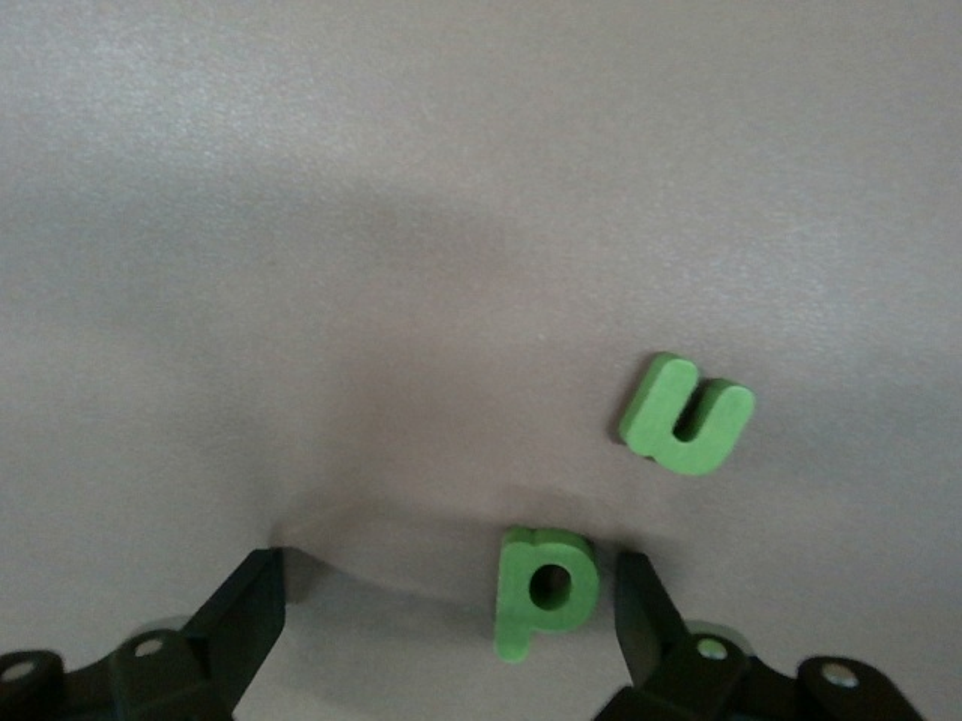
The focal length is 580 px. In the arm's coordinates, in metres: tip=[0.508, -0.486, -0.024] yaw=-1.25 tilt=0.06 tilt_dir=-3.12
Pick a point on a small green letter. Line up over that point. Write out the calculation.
Small green letter: at (549, 571)
Going straight down, the gripper lands at: (449, 587)
Gap right in the image ≈ 0.027 m
Gap up in the image ≈ 0.013 m
Image right, in the arm's axes = (cos(yaw), sin(yaw)) = (cos(-1.25), sin(-1.25)) = (0.315, -0.949)
Image up, in the arm's axes = (-sin(yaw), cos(yaw)) = (0.949, 0.315)
Move = gap right × image right + gap up × image up = 0.027 × (0.315, -0.949) + 0.013 × (0.949, 0.315) = (0.021, -0.022) m
Goal = tip + move = (0.508, -0.486) + (0.021, -0.022) = (0.529, -0.508) m
Length of the move = √(0.021² + (-0.022)²) = 0.030 m
Already lined up (within 0.02 m)? 0.030 ≥ 0.02, so no
